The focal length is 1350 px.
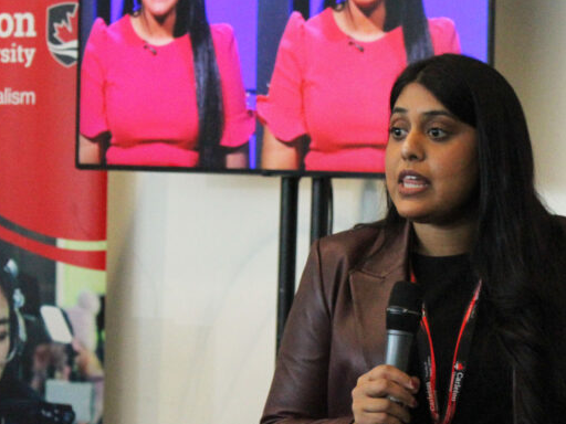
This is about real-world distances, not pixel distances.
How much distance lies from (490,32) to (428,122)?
199 cm

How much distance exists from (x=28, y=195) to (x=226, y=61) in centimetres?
133

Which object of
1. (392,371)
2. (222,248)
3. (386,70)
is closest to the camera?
(392,371)

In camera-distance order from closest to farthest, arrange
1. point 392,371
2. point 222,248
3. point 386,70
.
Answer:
point 392,371, point 386,70, point 222,248

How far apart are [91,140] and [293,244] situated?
804mm

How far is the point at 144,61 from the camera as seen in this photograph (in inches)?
174

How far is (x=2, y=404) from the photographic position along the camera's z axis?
203 inches

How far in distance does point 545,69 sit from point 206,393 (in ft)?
6.12

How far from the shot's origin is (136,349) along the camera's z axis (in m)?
5.35

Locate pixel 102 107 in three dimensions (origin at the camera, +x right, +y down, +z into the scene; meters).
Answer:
(-0.61, -0.35, 4.56)

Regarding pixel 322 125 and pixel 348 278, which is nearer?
pixel 348 278

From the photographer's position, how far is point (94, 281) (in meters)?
5.11

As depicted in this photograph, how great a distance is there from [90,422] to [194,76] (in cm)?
150

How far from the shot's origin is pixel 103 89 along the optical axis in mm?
4550

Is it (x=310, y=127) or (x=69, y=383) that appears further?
(x=69, y=383)

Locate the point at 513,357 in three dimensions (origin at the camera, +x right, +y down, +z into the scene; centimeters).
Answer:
(30, 19, 175)

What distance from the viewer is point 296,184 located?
441cm

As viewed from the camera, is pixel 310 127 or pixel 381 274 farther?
pixel 310 127

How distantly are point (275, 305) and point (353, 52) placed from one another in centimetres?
128

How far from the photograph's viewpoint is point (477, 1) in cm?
375

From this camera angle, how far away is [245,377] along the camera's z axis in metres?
4.98

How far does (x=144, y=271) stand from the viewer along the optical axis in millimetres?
5340

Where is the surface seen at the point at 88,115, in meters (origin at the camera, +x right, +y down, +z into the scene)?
(-0.66, -0.33, 4.59)
